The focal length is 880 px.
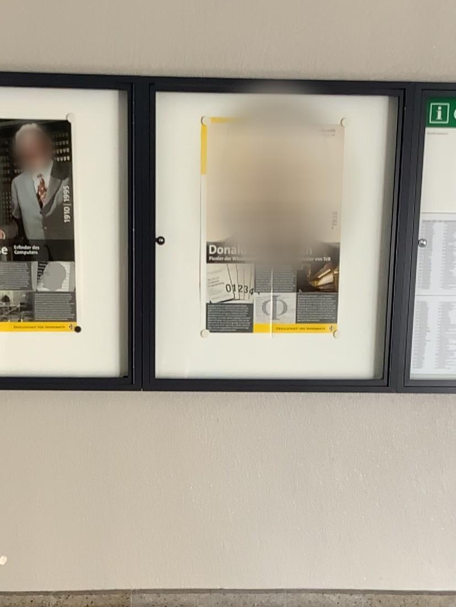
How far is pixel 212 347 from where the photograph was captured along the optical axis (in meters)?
3.32

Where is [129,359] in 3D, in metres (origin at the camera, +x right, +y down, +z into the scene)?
(-0.37, 0.21, 3.30)

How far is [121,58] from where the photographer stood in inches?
126

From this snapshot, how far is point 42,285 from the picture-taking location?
3251 millimetres

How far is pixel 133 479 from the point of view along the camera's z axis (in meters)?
3.34

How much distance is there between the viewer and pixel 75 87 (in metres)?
3.21

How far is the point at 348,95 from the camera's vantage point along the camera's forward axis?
3267 millimetres

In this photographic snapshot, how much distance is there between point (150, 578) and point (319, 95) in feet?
6.33

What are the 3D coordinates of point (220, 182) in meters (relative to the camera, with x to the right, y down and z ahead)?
(-0.03, -0.44, 3.26)

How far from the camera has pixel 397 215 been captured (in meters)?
3.31

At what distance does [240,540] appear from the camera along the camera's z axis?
11.1ft

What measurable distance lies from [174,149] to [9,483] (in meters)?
1.39

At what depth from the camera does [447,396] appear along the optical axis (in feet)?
11.1

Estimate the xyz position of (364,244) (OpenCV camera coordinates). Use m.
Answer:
(0.51, -0.22, 3.32)
